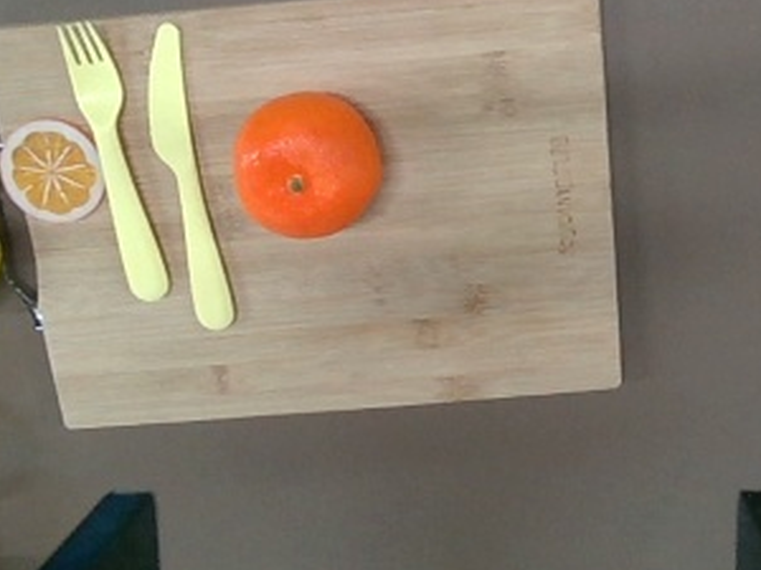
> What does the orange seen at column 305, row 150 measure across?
Approximately 7.3 cm
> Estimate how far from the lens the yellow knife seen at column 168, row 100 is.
Approximately 52.8 cm
